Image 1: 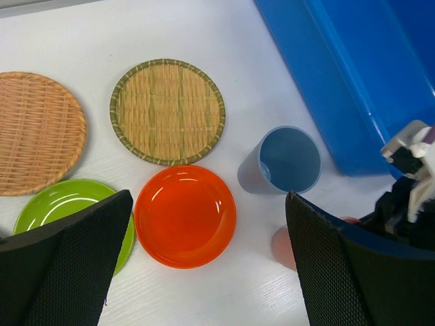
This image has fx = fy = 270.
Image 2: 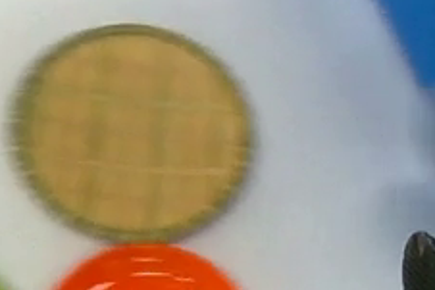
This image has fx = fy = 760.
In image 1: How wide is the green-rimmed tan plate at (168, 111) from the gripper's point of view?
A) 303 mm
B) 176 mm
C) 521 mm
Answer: B)
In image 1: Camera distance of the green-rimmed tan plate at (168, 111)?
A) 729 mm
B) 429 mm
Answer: B)
